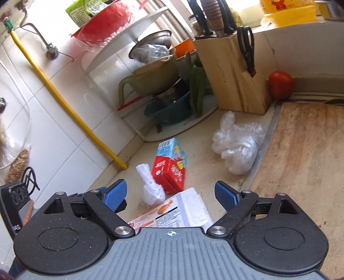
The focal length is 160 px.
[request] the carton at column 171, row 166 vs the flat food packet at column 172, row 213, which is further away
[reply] the carton
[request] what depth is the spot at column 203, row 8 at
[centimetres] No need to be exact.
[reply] 21 cm
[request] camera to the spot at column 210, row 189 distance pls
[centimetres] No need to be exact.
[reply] 28 cm
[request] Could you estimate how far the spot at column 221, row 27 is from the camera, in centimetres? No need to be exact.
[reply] 23 cm
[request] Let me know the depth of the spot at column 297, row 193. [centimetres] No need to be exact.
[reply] 15 cm
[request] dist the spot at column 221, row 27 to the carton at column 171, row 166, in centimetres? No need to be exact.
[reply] 28 cm
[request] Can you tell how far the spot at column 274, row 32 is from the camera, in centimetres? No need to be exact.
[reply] 24 cm
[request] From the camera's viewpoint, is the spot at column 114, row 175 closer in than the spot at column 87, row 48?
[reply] no
